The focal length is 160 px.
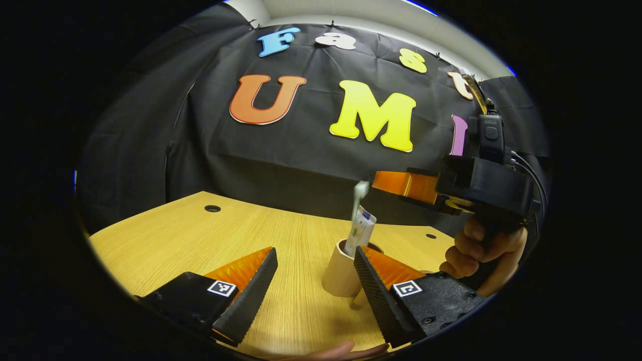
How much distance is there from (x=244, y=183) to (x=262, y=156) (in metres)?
0.132

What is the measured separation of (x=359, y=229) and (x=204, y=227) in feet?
1.135

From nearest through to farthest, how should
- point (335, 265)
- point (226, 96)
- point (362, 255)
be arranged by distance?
point (362, 255) → point (335, 265) → point (226, 96)

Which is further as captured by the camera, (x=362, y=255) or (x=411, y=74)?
(x=411, y=74)

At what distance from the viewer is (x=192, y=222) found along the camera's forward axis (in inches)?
11.59

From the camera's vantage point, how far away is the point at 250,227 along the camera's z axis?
372mm

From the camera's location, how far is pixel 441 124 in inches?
21.74

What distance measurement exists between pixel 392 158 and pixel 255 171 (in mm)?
514

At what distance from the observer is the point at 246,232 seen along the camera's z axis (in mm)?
338

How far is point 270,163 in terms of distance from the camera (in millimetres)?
537

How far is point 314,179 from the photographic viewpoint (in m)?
0.557

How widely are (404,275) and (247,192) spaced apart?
22.45 inches

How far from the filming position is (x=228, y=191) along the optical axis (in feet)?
1.786

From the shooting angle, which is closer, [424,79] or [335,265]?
[335,265]

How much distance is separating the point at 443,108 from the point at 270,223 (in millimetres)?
990

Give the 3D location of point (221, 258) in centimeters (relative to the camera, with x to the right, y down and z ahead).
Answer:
(-17.5, 15.2, 21.9)

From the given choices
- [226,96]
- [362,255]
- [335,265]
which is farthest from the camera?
[226,96]

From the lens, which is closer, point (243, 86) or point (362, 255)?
point (362, 255)

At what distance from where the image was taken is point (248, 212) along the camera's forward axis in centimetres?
46.4

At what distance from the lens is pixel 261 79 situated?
0.504m

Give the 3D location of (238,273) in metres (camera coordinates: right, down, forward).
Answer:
(-0.057, 0.072, 0.086)

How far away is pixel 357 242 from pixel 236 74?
804 mm

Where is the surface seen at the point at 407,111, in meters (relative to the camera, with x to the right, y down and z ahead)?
(0.375, -0.352, 0.542)
